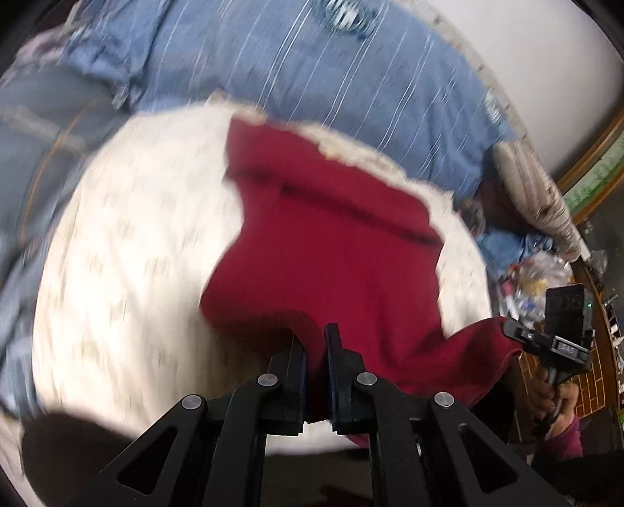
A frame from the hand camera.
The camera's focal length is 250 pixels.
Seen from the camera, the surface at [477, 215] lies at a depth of 807mm.
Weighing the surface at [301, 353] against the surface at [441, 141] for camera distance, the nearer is the surface at [301, 353].
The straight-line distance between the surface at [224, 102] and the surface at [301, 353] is 548mm.
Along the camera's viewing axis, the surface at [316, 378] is 83mm out.
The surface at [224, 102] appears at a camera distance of 450mm.
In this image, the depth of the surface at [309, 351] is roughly 88mm.
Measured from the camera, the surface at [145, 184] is 285mm away.
